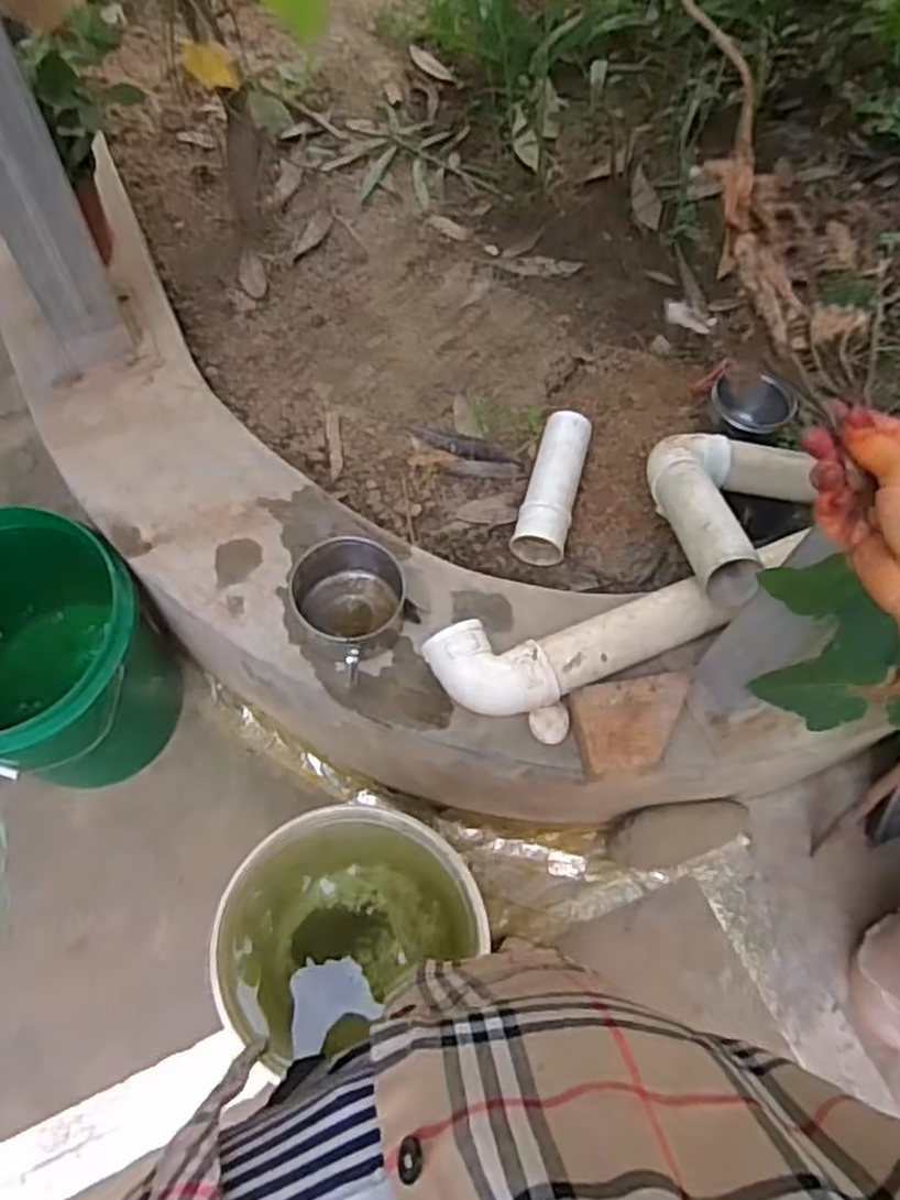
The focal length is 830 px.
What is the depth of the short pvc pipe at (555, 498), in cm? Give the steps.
Edges: (571, 410), (533, 566)
Physical span: about 25.1 cm
Apparent span = sqrt((571 - 533)^2 + (566 - 410)^2) = 161 px
Depth = focal length * physical span / apparent span = 830 * 25.1 / 161 = 129.4 cm
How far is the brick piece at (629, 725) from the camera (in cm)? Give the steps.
Edges: (568, 701), (685, 701)
Physical span: about 14.1 cm
Apparent span = 685 - 568 = 117 px
Depth = focal length * physical span / apparent span = 830 * 14.1 / 117 = 100.0 cm
